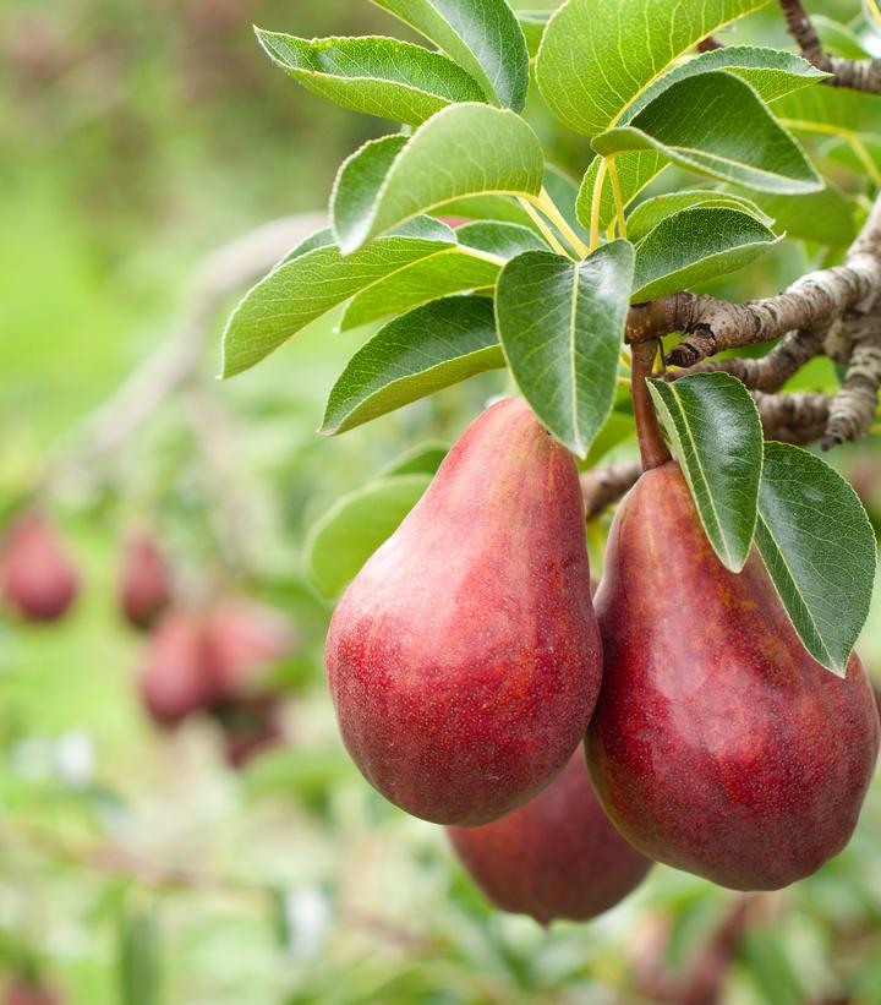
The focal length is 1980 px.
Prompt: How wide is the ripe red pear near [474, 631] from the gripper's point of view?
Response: 6.6 cm

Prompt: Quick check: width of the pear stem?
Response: 0.5 cm

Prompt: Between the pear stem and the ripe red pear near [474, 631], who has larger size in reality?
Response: The ripe red pear

